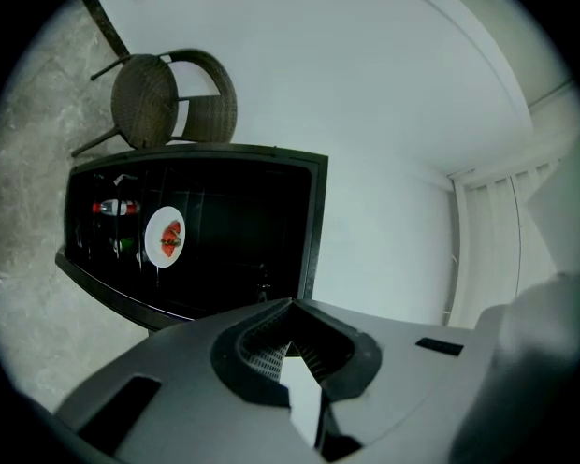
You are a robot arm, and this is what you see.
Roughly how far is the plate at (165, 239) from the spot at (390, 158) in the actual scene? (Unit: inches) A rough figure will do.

approx 52 inches

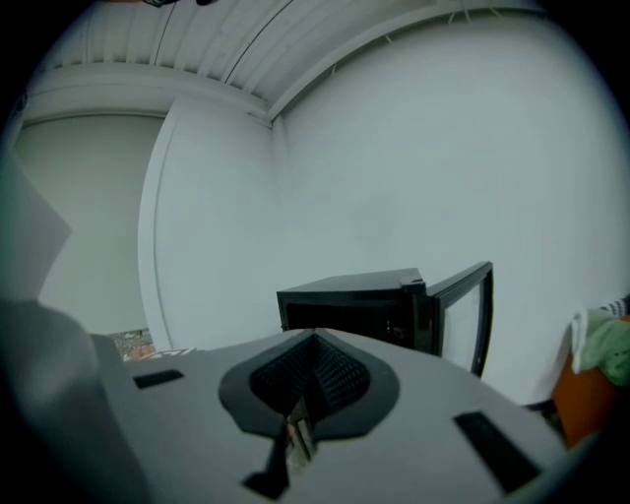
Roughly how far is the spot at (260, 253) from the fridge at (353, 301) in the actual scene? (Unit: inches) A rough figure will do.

approx 36 inches

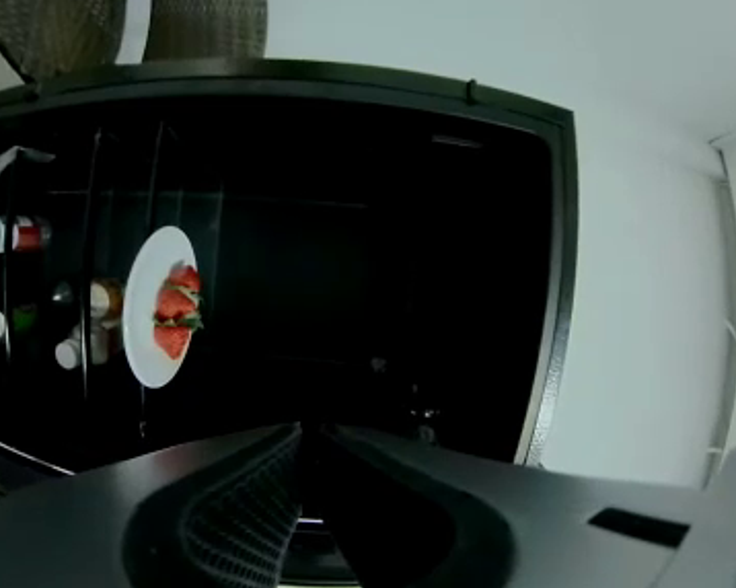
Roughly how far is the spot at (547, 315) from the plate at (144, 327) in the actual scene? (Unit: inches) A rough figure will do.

approx 14 inches

